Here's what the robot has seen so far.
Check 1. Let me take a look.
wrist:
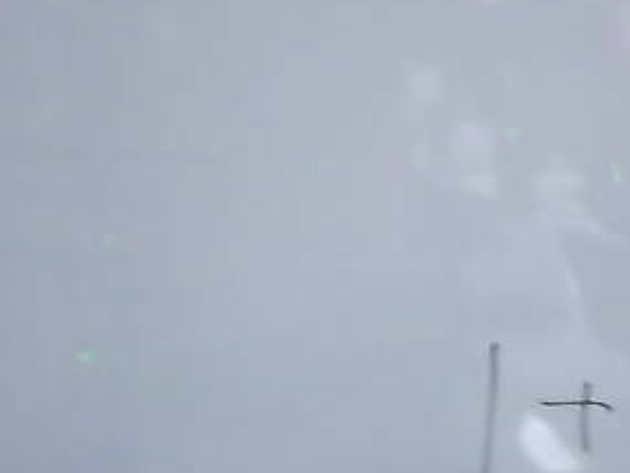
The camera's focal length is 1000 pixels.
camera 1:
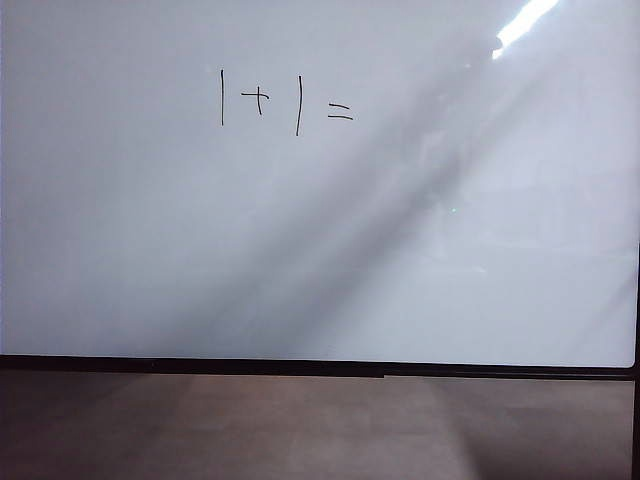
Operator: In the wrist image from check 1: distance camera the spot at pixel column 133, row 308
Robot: about 40.8 cm
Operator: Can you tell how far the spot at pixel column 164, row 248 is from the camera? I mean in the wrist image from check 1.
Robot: about 40.6 cm
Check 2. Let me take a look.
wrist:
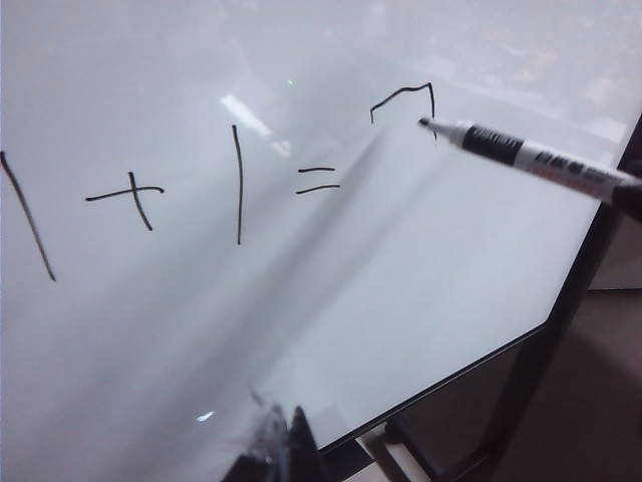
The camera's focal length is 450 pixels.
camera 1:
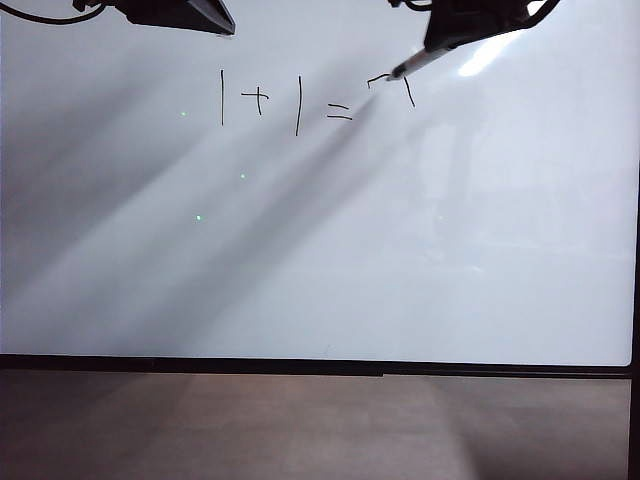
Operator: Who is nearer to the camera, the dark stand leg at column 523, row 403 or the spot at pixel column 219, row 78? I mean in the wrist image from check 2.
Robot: the spot at pixel column 219, row 78
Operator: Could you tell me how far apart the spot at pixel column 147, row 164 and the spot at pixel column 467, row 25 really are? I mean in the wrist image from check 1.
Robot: about 14.1 cm
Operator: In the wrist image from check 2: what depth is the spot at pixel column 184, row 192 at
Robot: about 22.4 cm
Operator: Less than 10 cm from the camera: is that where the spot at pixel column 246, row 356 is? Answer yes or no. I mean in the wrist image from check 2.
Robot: no
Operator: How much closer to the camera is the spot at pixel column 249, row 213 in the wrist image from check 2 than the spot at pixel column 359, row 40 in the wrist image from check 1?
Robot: 15.4 cm
